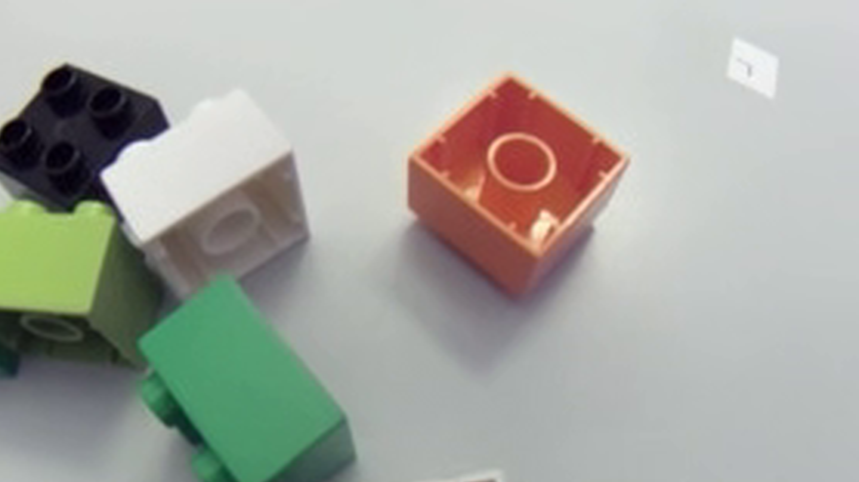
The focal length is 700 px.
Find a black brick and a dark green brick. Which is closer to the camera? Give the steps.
Black brick: pixel (75, 131), depth ≈ 14.3 cm
Dark green brick: pixel (242, 393), depth ≈ 10.5 cm
Comparison: 10.5 < 14.3
Answer: dark green brick
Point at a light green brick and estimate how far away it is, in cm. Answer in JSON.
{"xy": [57, 276], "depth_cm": 11.4}
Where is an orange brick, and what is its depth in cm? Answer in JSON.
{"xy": [514, 180], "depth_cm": 13.8}
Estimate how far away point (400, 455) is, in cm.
13.3
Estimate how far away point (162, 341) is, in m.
0.109
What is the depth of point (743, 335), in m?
0.138
